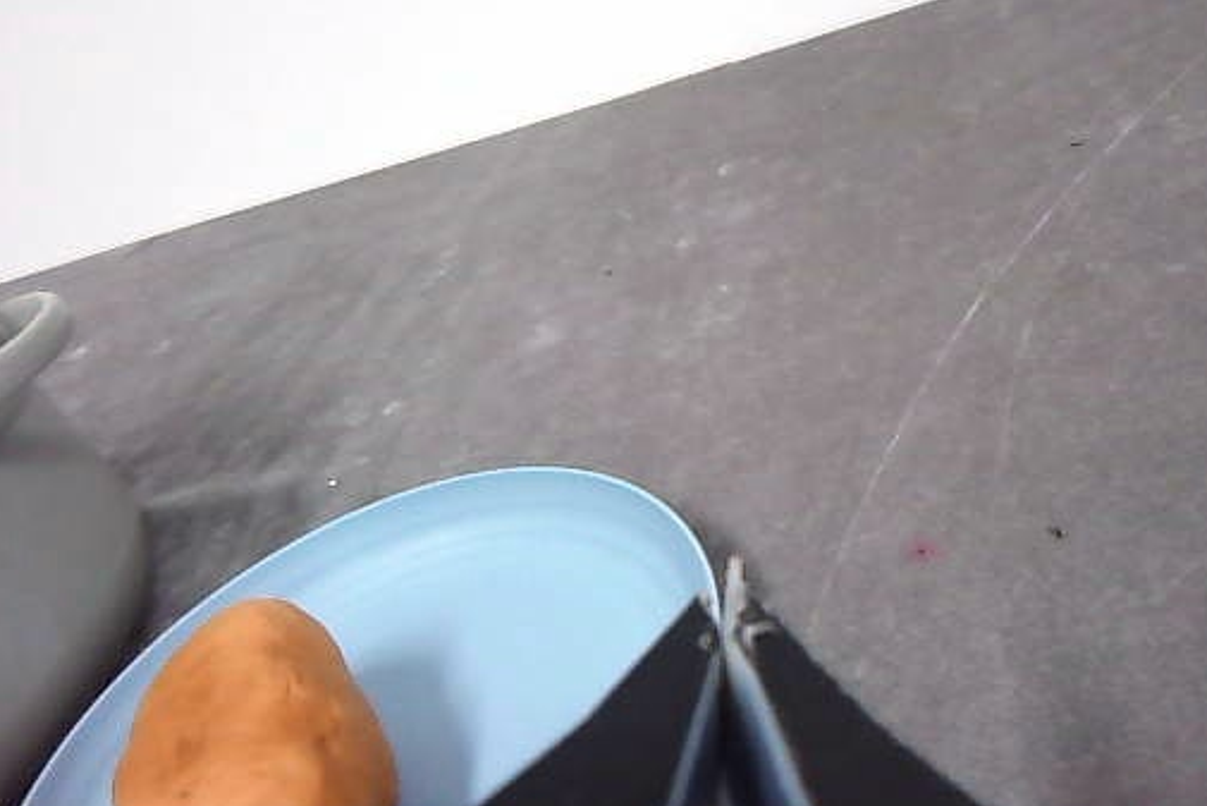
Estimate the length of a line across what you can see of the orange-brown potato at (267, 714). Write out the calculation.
Physical size ≈ 5.5 cm
Endpoints: (133, 727), (368, 706)
Size in pixels = sqrt((368 - 133)^2 + (727 - 706)^2) = 236 px
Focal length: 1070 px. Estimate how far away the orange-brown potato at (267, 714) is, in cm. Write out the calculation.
Distance from the camera = focal length * physical size / size in pixels = 1070 * 5.5 / 236 = 24.9 cm
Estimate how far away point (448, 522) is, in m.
0.362
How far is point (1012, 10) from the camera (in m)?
0.641
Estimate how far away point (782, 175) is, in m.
0.551
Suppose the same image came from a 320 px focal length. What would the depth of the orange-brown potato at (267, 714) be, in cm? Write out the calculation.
Distance from the camera = focal length * physical size / size in pixels = 320 * 5.5 / 236 = 7.5 cm
